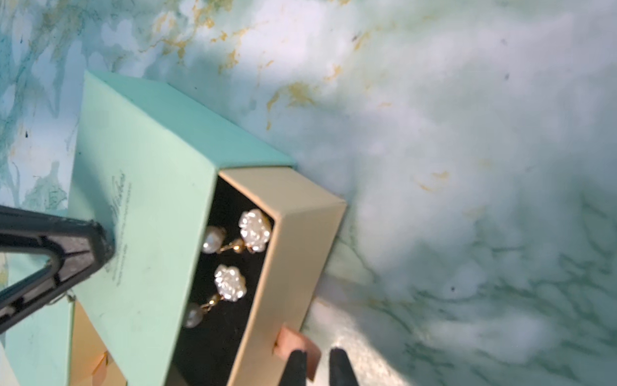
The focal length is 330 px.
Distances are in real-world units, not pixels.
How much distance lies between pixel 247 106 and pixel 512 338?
0.357 feet

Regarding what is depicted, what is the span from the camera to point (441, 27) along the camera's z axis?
88 millimetres

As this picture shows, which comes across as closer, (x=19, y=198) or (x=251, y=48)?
(x=251, y=48)

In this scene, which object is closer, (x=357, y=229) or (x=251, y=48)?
(x=357, y=229)

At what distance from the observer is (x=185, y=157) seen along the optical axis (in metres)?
0.097

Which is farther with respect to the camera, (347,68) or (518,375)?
(347,68)

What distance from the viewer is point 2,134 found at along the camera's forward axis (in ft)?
1.047

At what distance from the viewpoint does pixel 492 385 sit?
0.086 meters

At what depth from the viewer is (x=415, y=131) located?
0.093 meters

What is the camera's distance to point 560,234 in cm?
7.6

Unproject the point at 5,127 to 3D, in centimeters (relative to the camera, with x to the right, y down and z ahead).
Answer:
(-29.1, -5.9, 31.3)

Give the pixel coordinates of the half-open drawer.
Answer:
(297, 249)

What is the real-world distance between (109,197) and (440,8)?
128 millimetres

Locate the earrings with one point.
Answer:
(231,283)

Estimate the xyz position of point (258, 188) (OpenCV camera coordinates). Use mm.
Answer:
(-13, -1, 89)

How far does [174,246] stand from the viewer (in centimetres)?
10.3

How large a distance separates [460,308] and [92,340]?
0.573 feet

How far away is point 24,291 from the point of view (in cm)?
11.8
